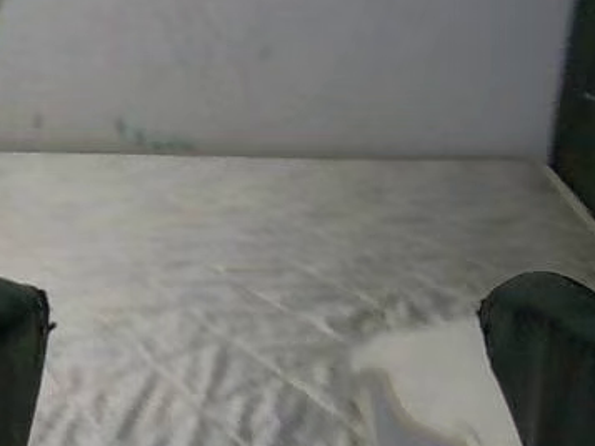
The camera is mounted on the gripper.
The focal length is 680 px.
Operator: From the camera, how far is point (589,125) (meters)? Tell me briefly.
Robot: Seen from the camera, point (589,125) lies at a depth of 1.103 m.
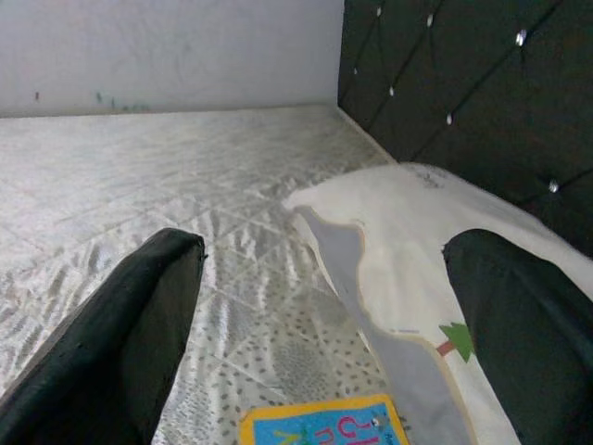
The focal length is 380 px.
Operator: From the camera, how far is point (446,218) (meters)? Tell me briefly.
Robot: Seen from the camera, point (446,218) lies at a depth of 0.494 m.
